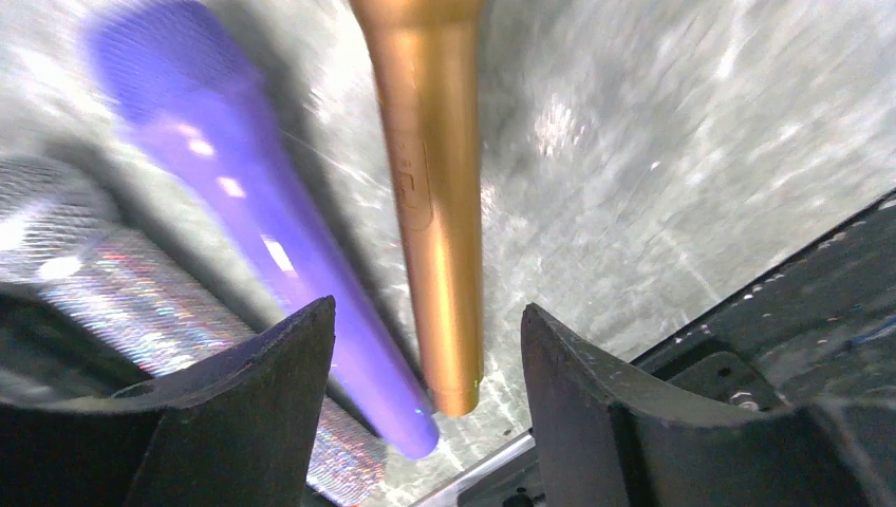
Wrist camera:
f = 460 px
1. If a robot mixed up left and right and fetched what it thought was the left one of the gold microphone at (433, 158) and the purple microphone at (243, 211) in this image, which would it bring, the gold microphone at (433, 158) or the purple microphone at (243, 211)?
the gold microphone
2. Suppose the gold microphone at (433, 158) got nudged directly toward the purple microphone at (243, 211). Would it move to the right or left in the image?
left
